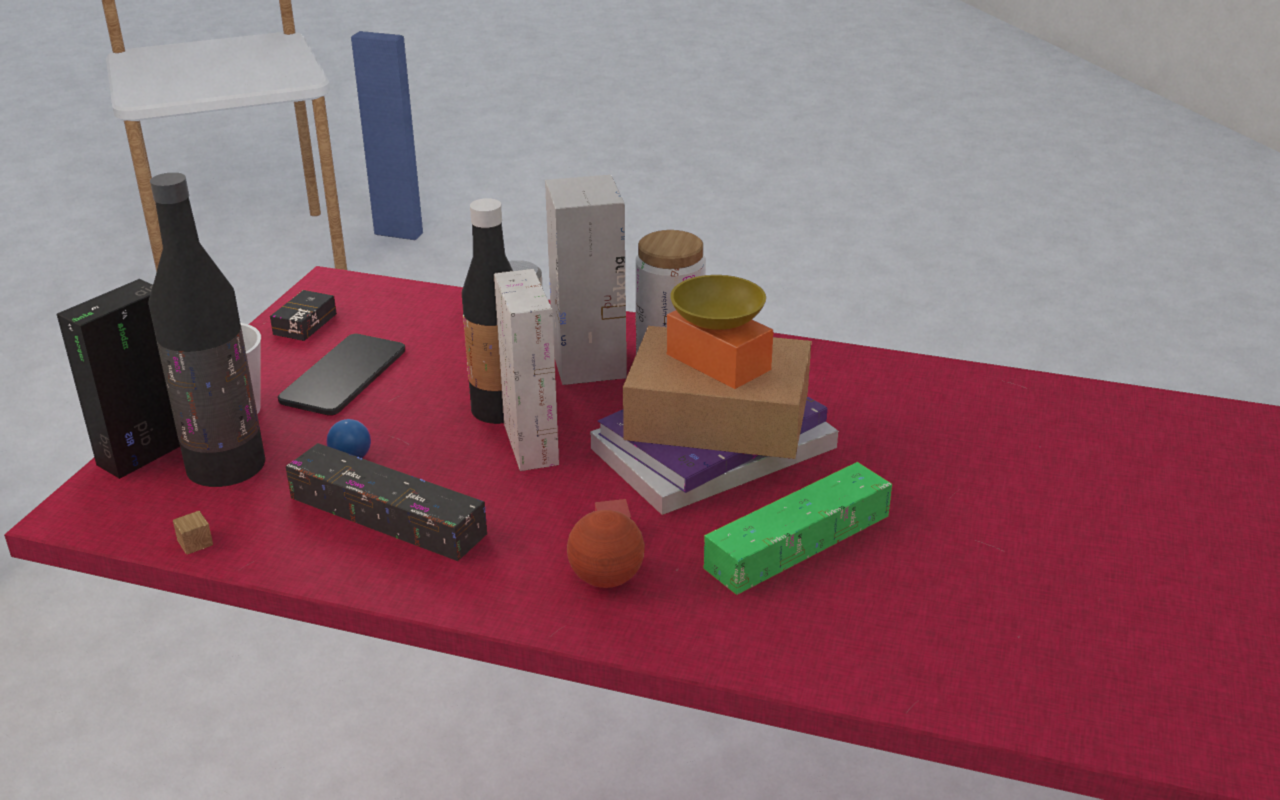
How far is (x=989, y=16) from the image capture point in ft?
15.86

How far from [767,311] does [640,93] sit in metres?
1.45

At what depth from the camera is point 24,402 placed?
263.7 centimetres

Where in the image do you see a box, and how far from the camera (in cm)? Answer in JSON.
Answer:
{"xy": [303, 315], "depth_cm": 153.5}

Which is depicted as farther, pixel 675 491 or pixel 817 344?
pixel 817 344

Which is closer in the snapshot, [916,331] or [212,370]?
[212,370]

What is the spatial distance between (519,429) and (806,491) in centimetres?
28.1

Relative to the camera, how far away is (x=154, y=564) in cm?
119.5

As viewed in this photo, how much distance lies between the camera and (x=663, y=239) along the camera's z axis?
1.43 metres

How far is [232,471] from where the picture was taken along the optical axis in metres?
1.29

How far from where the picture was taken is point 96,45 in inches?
180.60

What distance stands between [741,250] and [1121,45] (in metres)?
1.80

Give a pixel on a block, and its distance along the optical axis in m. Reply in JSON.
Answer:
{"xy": [193, 532], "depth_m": 1.200}

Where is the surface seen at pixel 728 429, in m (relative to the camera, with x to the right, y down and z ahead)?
(0.083, 0.028, 1.260)

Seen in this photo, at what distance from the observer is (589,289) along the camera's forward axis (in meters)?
1.40

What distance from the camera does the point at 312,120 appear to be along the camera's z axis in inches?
156.01

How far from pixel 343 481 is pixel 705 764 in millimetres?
819

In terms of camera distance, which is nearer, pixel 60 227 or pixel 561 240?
pixel 561 240

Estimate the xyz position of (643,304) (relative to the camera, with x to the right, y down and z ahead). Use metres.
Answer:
(0.004, -0.102, 1.435)
